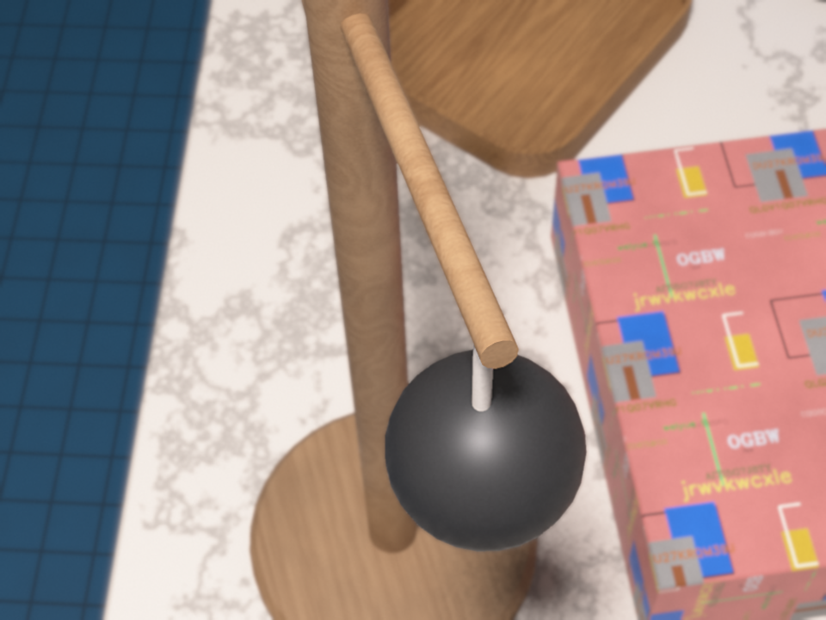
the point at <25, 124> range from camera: 1.489 m.
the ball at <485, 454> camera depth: 0.271 m.
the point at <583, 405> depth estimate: 0.590 m.
